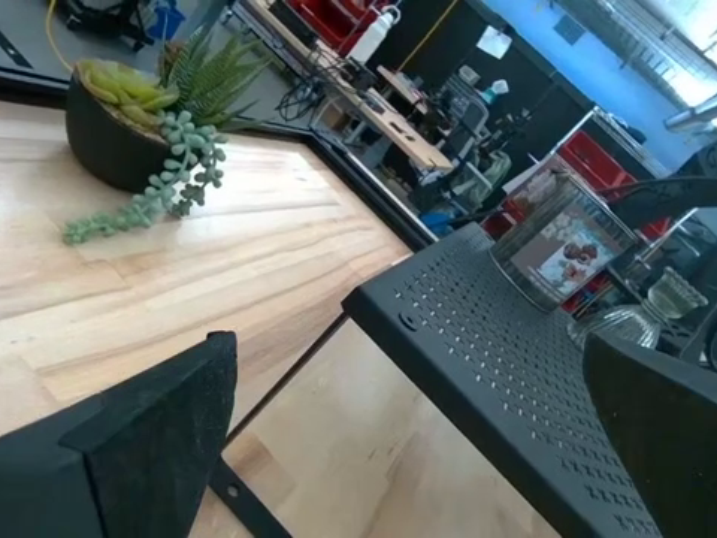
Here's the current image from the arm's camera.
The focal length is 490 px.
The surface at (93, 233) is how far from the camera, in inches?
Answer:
~12.3 in
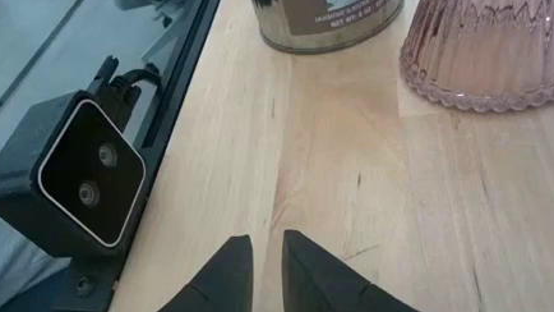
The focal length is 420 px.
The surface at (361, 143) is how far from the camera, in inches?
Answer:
~6.6 in
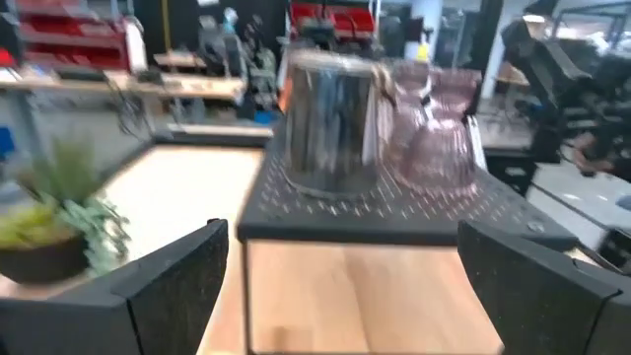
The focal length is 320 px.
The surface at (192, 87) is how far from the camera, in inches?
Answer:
~84.4 in
